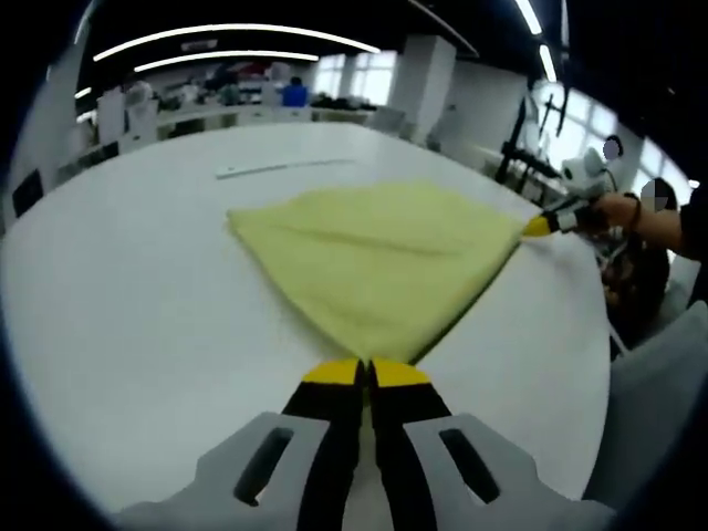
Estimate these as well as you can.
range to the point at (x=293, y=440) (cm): 5.1
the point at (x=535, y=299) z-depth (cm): 20.9
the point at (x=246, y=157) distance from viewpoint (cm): 41.3
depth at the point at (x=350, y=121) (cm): 239.4
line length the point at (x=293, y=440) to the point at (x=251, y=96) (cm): 624.2
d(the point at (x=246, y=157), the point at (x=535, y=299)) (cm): 54.7
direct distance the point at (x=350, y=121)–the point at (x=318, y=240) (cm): 272.4
